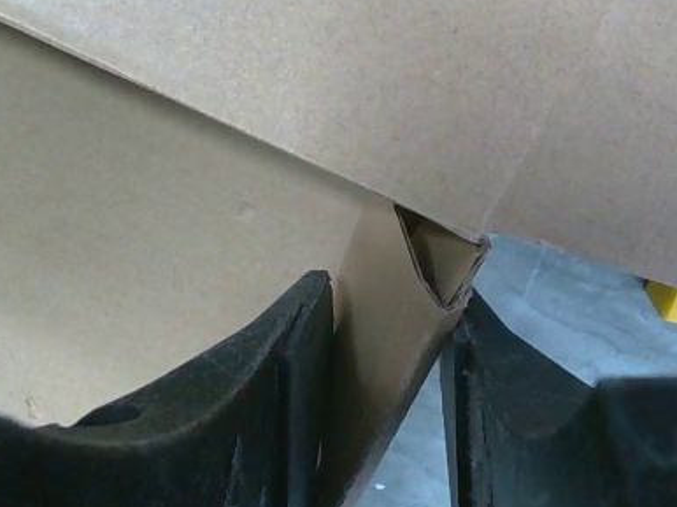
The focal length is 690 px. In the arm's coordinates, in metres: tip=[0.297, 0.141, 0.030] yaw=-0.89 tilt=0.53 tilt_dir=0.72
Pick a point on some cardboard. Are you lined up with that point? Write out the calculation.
Cardboard: pixel (642, 28)
Going straight down, the gripper lands at: (398, 281)
Offset right in the picture ~ 0.035 m
Offset up in the picture ~ 0.057 m
Picture right, in the arm's axes = (cos(yaw), sin(yaw)) = (cos(-0.89), sin(-0.89)) = (0.629, -0.777)
Picture up, in the arm's axes = (-sin(yaw), cos(yaw)) = (0.777, 0.629)
Move = offset right * picture right + offset up * picture up = 0.035 * (0.629, -0.777) + 0.057 * (0.777, 0.629) = (0.066, 0.009) m
Goal = tip + move = (0.297, 0.141) + (0.066, 0.009) = (0.363, 0.150) m
Distance to move = sqrt(0.066**2 + 0.009**2) = 0.067 m
Lined up (within 0.02 m)? 0.067 >= 0.02, so no
